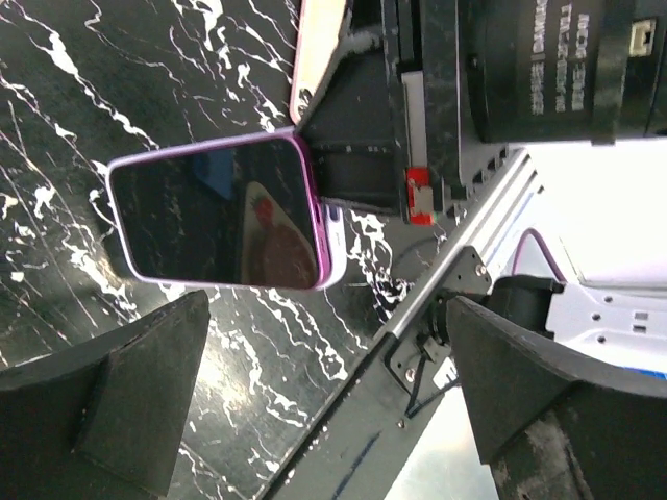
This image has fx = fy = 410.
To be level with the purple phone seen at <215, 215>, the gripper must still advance 0.06 metres.
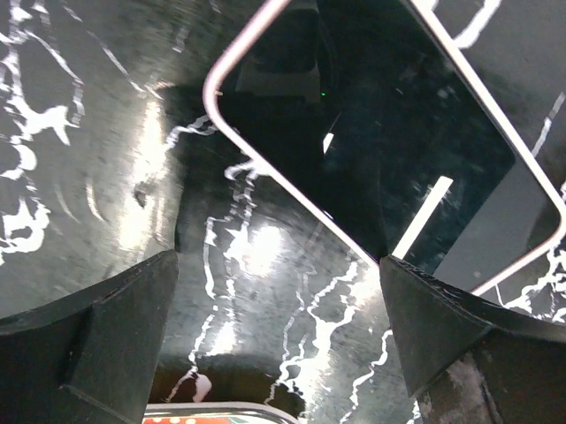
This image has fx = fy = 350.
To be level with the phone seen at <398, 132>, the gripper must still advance 0.03 metres.
